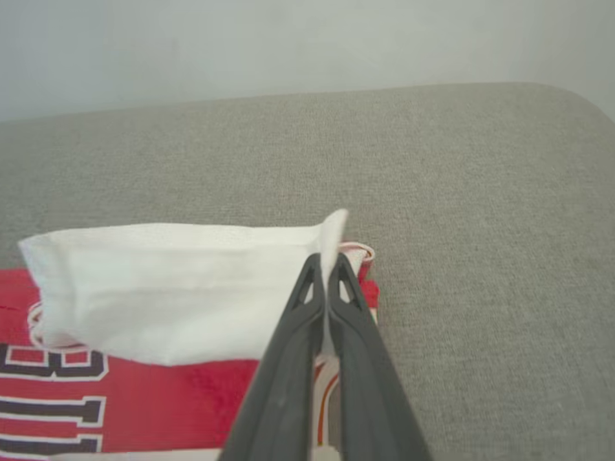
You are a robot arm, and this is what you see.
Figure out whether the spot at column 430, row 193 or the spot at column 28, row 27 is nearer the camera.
spot at column 430, row 193
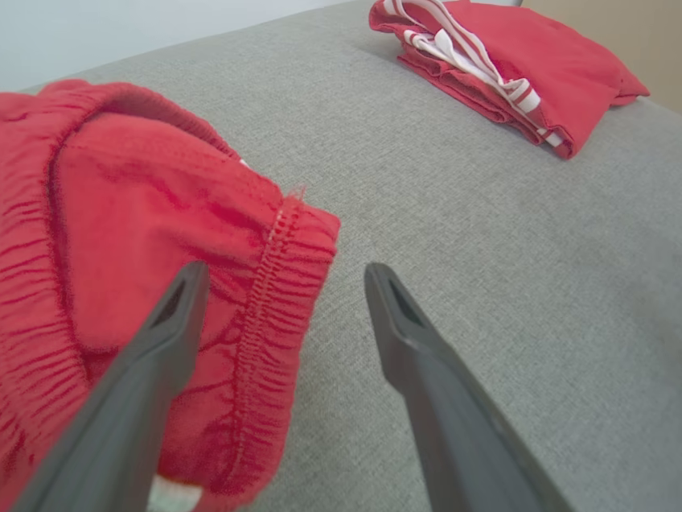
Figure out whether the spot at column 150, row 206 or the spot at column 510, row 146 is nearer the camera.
spot at column 150, row 206
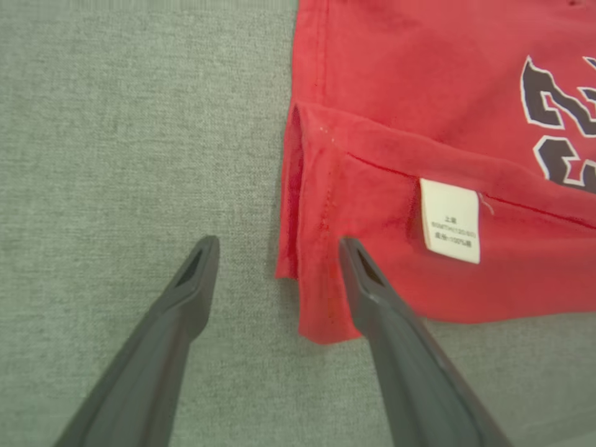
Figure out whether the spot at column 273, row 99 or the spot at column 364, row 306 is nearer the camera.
spot at column 364, row 306
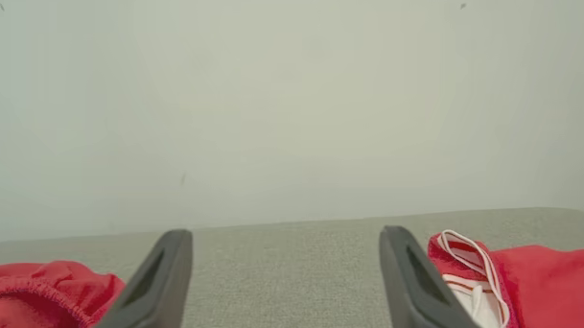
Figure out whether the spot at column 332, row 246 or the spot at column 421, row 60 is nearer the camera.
spot at column 332, row 246
